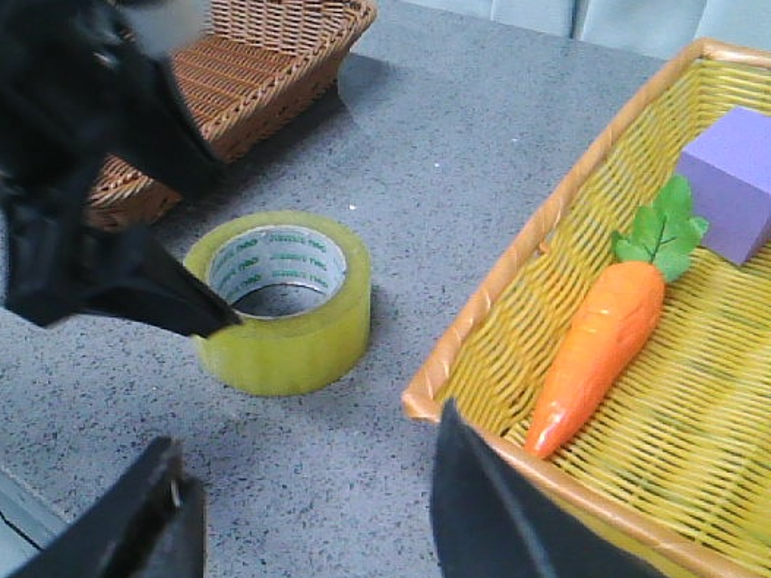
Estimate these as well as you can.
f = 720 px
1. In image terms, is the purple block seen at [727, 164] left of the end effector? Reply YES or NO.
NO
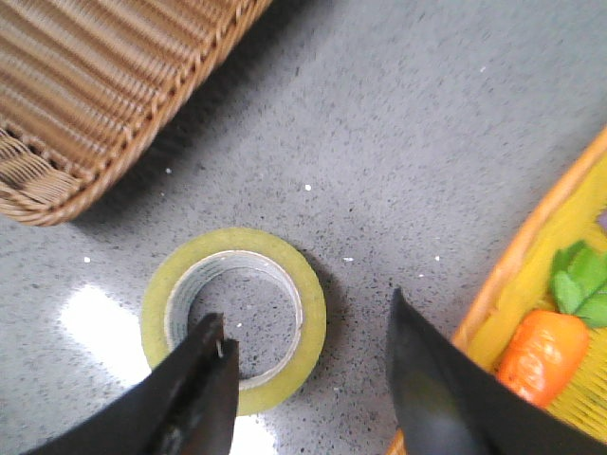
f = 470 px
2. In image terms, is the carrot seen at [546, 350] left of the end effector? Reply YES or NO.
NO
